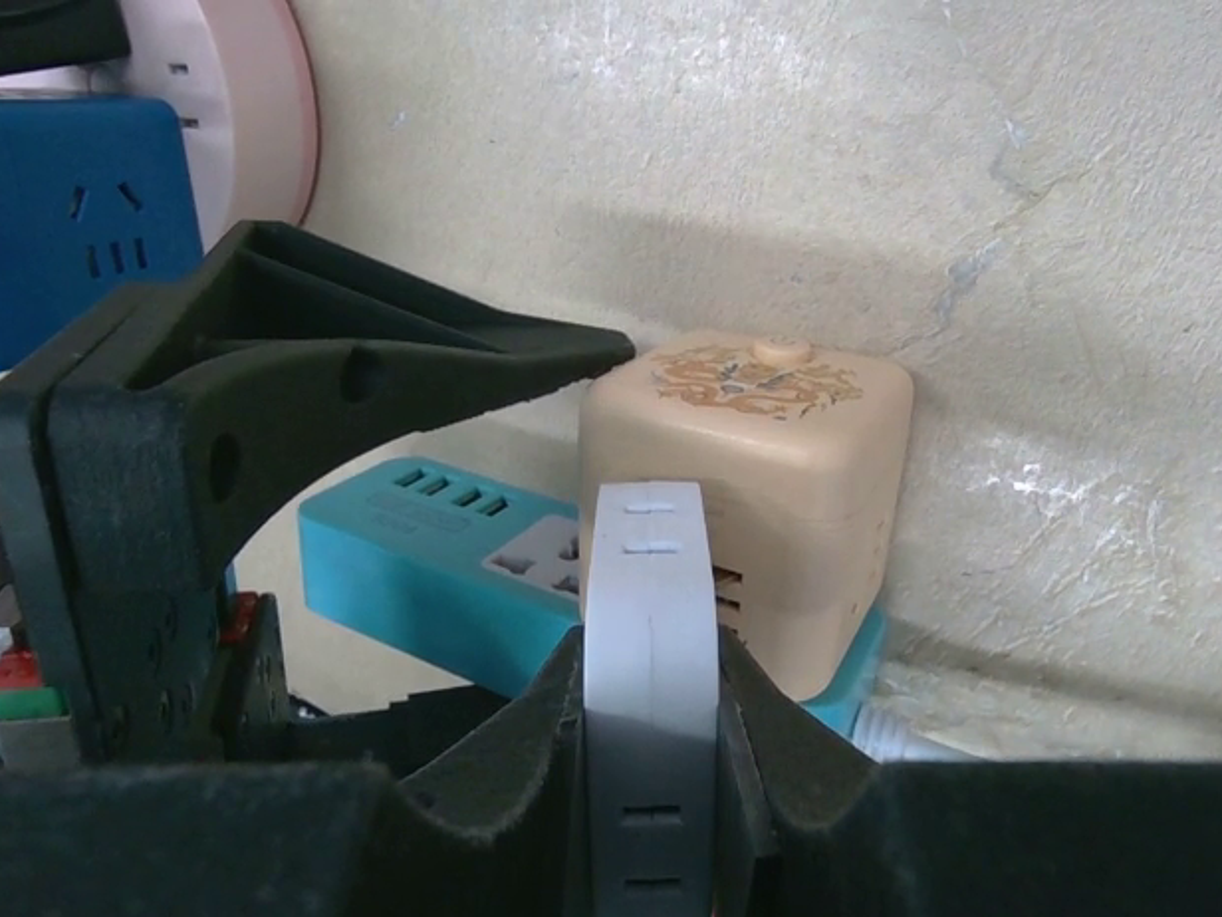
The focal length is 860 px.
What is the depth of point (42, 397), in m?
0.09
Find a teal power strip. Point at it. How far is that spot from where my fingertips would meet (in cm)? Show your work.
Where the fingertips would meet: at (654, 641), depth ~ 14.8 cm
Teal power strip: at (435, 546), depth ~ 22.2 cm
Ahead = object depth - fingertip depth = 22.2 - 14.8 = 7.4 cm
Right of the fingertips ~ -5.7 cm
Down from the fingertips ~ -1.1 cm
Distance = sqrt(ahead**2 + right**2 + down**2) = sqrt(7.4**2 + (-5.7)**2 + (-1.1)**2) = 9.4 cm
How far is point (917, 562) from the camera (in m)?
0.21
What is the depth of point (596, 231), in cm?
21.3
